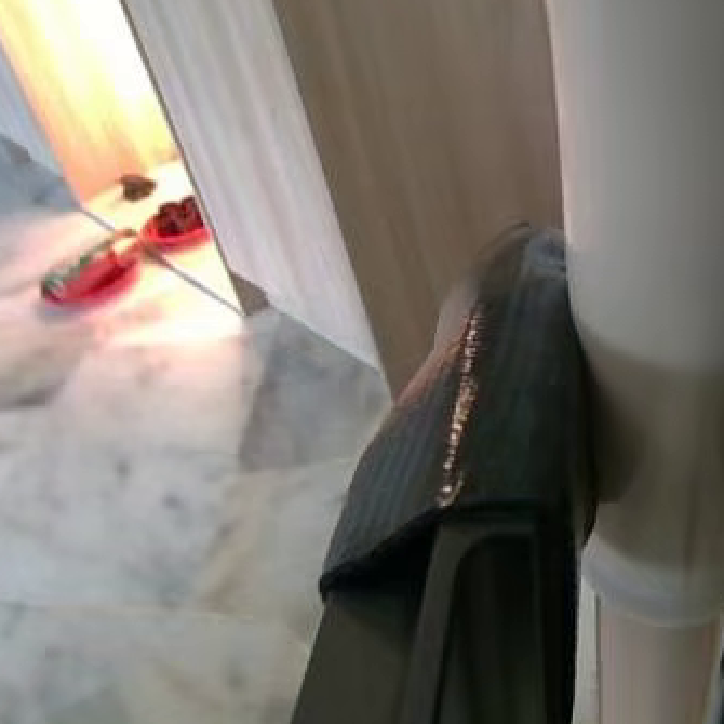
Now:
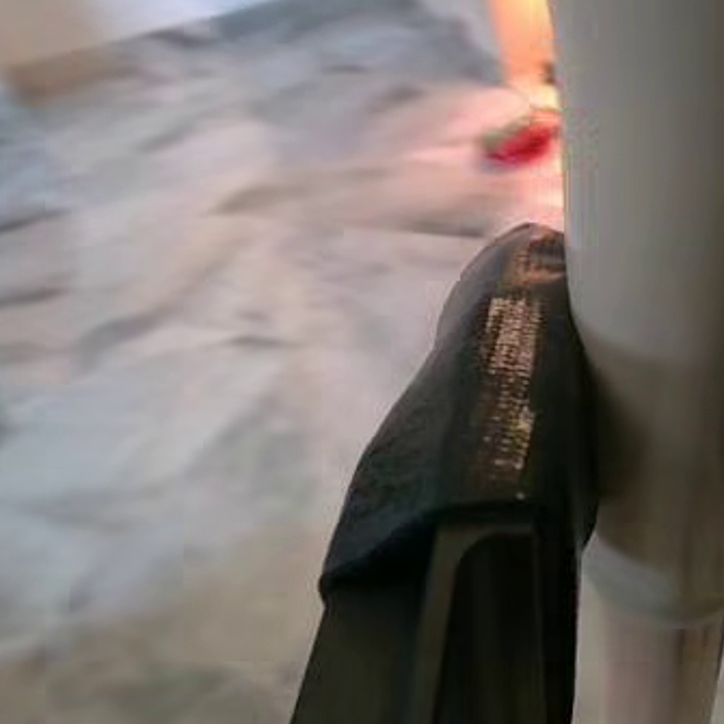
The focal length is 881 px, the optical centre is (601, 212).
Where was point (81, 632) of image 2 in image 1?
out of view
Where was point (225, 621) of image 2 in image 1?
out of view
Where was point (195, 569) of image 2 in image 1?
out of view
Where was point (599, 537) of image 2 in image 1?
on the gripper
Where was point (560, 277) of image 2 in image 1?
on the gripper
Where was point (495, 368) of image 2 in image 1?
on the gripper
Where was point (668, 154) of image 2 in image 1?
moved
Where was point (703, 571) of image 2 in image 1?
on the gripper
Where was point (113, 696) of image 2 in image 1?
out of view
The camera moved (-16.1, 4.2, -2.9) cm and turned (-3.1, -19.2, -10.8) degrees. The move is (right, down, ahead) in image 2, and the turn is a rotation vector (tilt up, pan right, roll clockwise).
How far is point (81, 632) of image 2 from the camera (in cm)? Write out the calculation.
In image 1: out of view, so can't triangulate
Estimated depth: about 93.4 cm
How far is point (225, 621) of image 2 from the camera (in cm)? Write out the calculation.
In image 1: out of view, so can't triangulate
Estimated depth: about 92.6 cm
